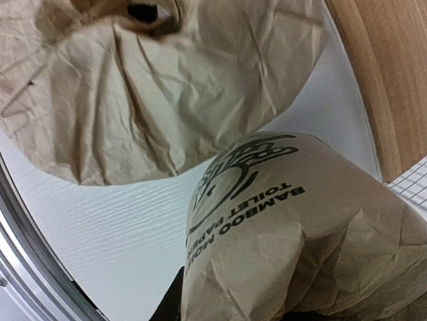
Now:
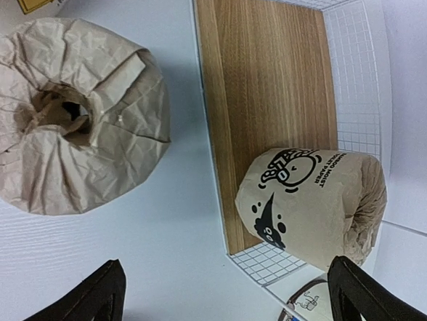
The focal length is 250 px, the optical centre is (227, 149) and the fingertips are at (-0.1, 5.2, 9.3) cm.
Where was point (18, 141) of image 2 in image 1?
[45, 61]
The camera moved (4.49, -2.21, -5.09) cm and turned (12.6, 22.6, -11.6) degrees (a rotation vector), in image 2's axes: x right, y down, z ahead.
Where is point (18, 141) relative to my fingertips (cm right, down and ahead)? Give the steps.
In image 1: (45, 61)
Lens distortion: too large to triangulate
Depth ≈ 9.0 cm
Right of the camera ≈ -10.0 cm
Down from the camera ≈ -0.4 cm
From the fingertips = (right, down, depth) − fingertips = (-10.0, -0.4, 9.0) − (-0.1, 5.2, 9.3) = (-9.9, -5.6, -0.3) cm
Between the fingers? no
